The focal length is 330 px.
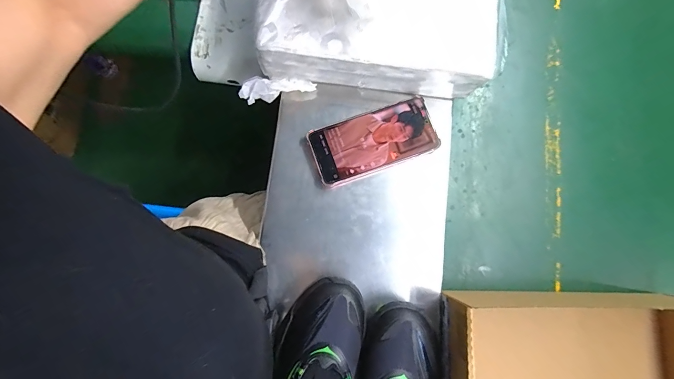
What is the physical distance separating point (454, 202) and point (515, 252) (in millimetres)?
105

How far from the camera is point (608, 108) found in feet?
1.597

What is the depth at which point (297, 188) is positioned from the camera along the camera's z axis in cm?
43.7

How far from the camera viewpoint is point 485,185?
0.465m

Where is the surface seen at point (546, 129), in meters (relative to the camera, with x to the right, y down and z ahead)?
(0.305, -0.087, 0.483)

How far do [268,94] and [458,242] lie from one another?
33.4cm

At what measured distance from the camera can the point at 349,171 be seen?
1.402 ft

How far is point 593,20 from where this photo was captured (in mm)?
516

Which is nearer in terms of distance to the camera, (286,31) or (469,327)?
(469,327)

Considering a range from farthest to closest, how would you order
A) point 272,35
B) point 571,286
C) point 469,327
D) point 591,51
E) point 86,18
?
point 591,51 → point 571,286 → point 272,35 → point 469,327 → point 86,18

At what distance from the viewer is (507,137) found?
0.482 metres

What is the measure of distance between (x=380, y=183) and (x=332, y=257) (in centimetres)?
11.6

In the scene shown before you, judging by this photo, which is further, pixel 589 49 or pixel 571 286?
pixel 589 49

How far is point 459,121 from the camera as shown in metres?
0.483

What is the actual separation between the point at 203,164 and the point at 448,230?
108.6 cm

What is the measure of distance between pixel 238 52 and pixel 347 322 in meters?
0.448

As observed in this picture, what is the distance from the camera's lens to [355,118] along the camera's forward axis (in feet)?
1.440

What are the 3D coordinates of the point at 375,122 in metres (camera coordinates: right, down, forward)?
(0.051, -0.088, 0.438)

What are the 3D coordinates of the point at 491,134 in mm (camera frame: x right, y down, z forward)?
(225, -80, 482)

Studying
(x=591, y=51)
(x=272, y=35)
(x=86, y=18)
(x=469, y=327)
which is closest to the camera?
(x=86, y=18)

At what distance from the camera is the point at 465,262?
450mm

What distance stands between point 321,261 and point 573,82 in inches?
17.94

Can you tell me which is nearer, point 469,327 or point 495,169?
point 469,327
